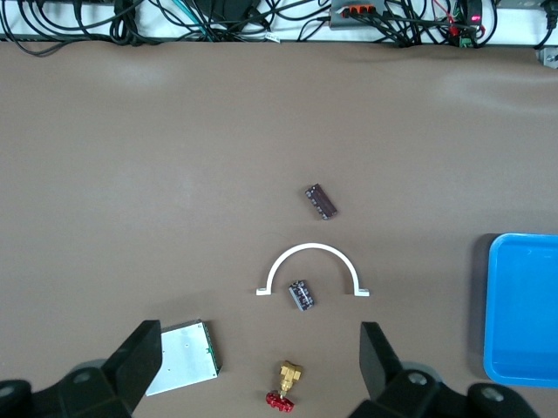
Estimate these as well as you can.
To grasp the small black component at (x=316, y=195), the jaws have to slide right.
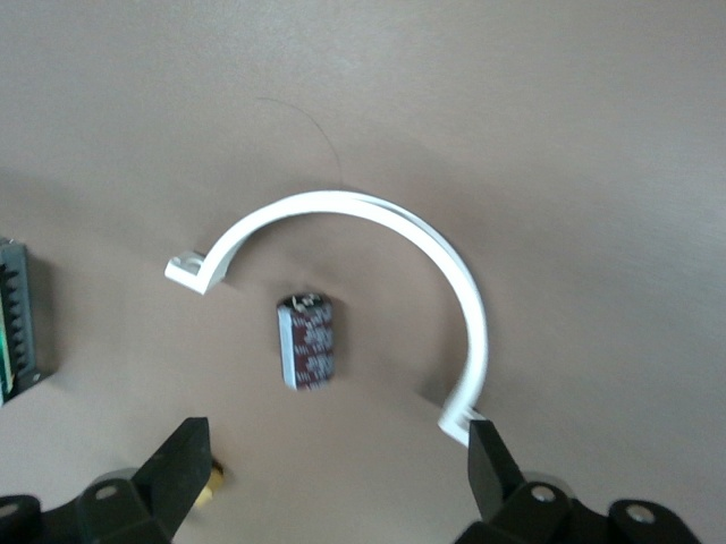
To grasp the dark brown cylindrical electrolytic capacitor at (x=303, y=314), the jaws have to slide left.
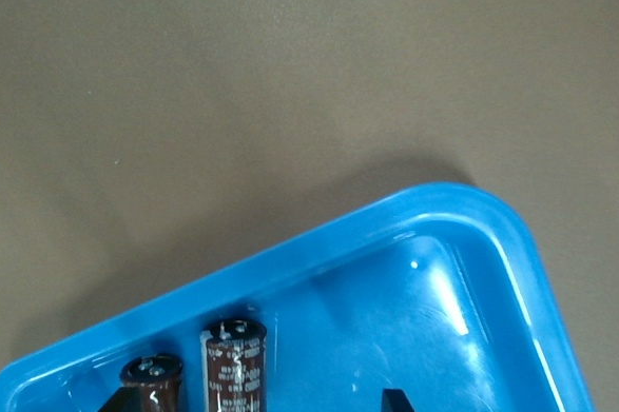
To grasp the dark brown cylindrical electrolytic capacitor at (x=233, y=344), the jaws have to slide left.
